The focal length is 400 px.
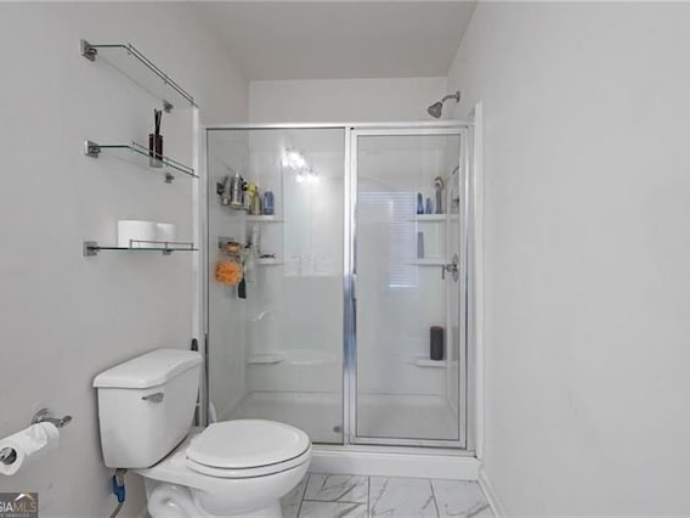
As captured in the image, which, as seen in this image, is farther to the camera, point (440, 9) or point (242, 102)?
point (242, 102)

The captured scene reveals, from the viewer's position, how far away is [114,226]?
1496 millimetres

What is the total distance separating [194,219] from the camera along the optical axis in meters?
2.17

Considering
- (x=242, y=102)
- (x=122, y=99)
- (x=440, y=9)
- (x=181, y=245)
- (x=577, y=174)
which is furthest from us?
(x=242, y=102)

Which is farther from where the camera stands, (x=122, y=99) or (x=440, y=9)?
(x=440, y=9)

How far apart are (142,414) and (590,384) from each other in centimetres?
141

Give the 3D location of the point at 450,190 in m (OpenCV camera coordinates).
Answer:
(0.61, -0.39, 2.29)

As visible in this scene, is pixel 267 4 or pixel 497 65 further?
pixel 267 4

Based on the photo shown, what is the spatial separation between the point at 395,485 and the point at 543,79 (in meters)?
1.90

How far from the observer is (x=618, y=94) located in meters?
0.89

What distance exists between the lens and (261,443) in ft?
5.08

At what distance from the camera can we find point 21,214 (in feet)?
3.61

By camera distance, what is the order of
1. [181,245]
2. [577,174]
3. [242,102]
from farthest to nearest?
[242,102] > [181,245] > [577,174]

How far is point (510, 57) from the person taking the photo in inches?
63.0

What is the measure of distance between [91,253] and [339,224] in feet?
4.18

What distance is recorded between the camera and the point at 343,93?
10.3ft

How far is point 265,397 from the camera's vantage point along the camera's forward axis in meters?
2.49

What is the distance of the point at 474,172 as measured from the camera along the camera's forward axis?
2109mm

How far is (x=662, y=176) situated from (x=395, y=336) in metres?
1.78

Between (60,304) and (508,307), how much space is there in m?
1.62

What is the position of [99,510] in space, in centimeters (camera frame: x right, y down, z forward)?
(-89, 91, 146)

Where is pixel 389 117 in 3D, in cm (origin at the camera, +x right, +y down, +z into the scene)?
(35, -111, 313)

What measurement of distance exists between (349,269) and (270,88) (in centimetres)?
182
